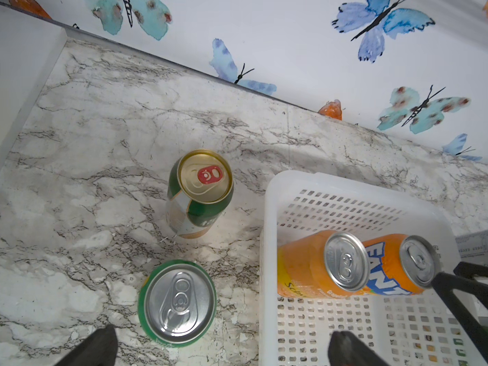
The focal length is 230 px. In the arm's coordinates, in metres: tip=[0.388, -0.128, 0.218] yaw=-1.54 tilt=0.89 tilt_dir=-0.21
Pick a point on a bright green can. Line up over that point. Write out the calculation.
Bright green can: at (178, 292)
Going straight down, the gripper lands at: (188, 327)
Error right in the image ≈ -0.009 m
Error up in the image ≈ 0.023 m
Image right, in the arm's axes = (cos(yaw), sin(yaw)) = (cos(-1.54), sin(-1.54)) = (0.031, -1.000)
Image up, in the arm's axes = (-sin(yaw), cos(yaw)) = (1.000, 0.031)
Move = error right * image right + error up * image up = -0.009 * (0.031, -1.000) + 0.023 * (1.000, 0.031) = (0.023, 0.010) m
New position = tip + move = (0.388, -0.128) + (0.023, 0.010) = (0.411, -0.118) m
Length of the move = sqrt(0.023^2 + 0.010^2) = 0.025 m
Already lined up (within 0.02 m)? 0.025 >= 0.02, so no
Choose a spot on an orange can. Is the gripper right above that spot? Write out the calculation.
Orange can: at (323, 262)
Going straight down, the gripper lands at: (188, 327)
Error right in the image ≈ 0.121 m
Error up in the image ≈ 0.049 m
Image right, in the arm's axes = (cos(yaw), sin(yaw)) = (cos(-1.54), sin(-1.54)) = (0.031, -1.000)
Image up, in the arm's axes = (-sin(yaw), cos(yaw)) = (1.000, 0.031)
Move = error right * image right + error up * image up = 0.121 * (0.031, -1.000) + 0.049 * (1.000, 0.031) = (0.053, -0.119) m
New position = tip + move = (0.388, -0.128) + (0.053, -0.119) = (0.441, -0.247) m
Length of the move = sqrt(0.053^2 + (-0.119)^2) = 0.130 m
Lined up (within 0.02 m)? 0.130 >= 0.02, so no
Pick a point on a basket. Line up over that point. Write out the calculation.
Basket: at (409, 329)
Going straight down, the gripper lands at: (188, 327)
Error right in the image ≈ 0.302 m
Error up in the image ≈ -0.010 m
Image right, in the arm's axes = (cos(yaw), sin(yaw)) = (cos(-1.54), sin(-1.54)) = (0.031, -1.000)
Image up, in the arm's axes = (-sin(yaw), cos(yaw)) = (1.000, 0.031)
Move = error right * image right + error up * image up = 0.302 * (0.031, -1.000) + (-0.010) * (1.000, 0.031) = (-0.001, -0.302) m
New position = tip + move = (0.388, -0.128) + (-0.001, -0.302) = (0.387, -0.430) m
Length of the move = sqrt((-0.001)^2 + (-0.302)^2) = 0.302 m
Already lined up (within 0.02 m)? 0.302 >= 0.02, so no
